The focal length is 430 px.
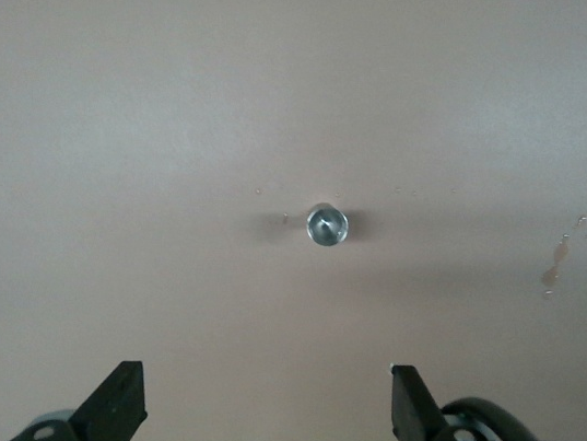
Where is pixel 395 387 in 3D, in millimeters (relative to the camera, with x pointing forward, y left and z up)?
(187, -45, -75)

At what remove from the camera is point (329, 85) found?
0.60 m

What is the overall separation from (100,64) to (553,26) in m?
0.64

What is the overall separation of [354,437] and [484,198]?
0.42m

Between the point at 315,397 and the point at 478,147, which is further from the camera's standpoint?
the point at 315,397

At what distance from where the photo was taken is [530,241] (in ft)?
2.04

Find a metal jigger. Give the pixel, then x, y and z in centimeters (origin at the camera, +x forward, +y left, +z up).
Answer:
[325, 225], at (51.0, -3.8, -0.7)

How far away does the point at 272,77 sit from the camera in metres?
0.60

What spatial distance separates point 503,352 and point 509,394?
0.230 feet

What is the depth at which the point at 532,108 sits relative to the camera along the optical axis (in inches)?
23.52

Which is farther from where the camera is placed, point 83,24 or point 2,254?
point 2,254

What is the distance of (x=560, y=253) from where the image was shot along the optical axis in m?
0.62

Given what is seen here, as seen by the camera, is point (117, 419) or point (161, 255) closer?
point (117, 419)

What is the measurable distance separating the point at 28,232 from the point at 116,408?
1.983 feet

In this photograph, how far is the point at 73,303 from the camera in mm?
642

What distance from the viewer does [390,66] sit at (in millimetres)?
593

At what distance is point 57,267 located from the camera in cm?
63.5

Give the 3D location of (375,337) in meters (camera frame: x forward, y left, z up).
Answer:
(0.642, -0.125, -0.178)
